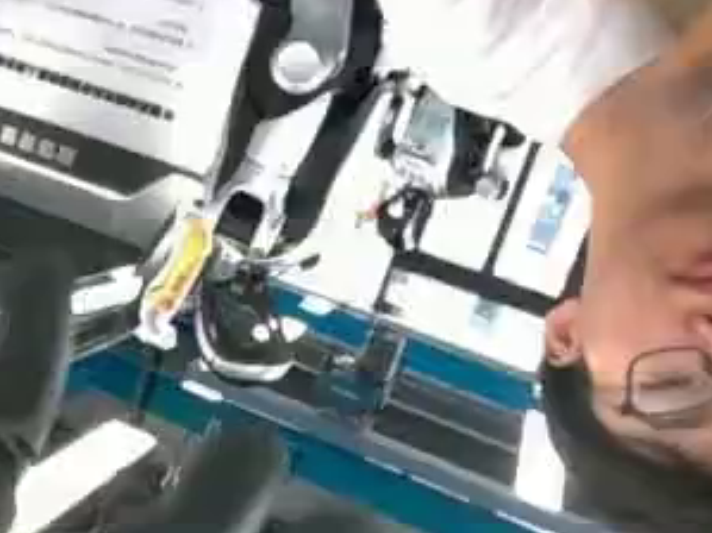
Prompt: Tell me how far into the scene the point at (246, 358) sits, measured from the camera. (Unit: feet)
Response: 6.6 ft

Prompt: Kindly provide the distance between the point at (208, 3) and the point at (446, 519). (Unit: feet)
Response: 12.1 ft

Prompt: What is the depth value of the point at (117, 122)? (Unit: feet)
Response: 21.3 ft

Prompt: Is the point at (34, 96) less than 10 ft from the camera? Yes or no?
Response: No

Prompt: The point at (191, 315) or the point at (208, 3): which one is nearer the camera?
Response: The point at (191, 315)

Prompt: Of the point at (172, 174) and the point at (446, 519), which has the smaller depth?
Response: The point at (446, 519)

